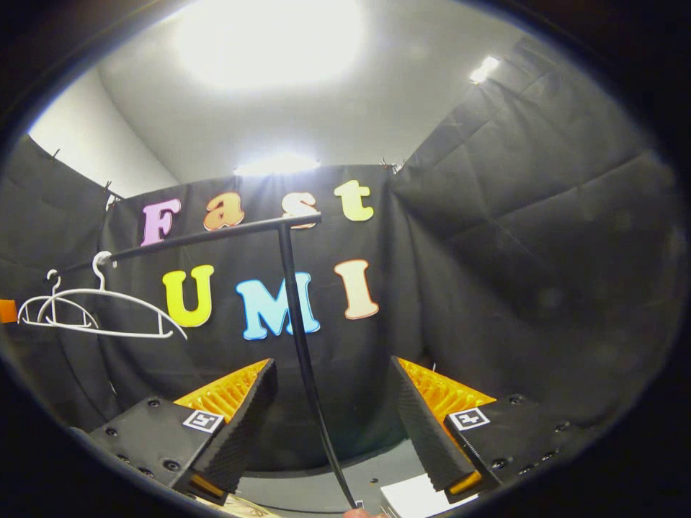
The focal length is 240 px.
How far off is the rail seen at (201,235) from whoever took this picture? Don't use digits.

twelve inches

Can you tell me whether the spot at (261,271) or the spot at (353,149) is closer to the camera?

the spot at (261,271)

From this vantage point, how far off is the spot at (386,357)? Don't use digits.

thirty-seven inches

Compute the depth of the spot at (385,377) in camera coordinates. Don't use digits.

thirty-six inches

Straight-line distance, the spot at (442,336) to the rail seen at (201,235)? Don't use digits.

thirty-five inches

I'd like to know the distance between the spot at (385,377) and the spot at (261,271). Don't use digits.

thirty-one inches

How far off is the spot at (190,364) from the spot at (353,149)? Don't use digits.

one hundred eleven inches

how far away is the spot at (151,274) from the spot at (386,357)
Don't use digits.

forty-nine inches

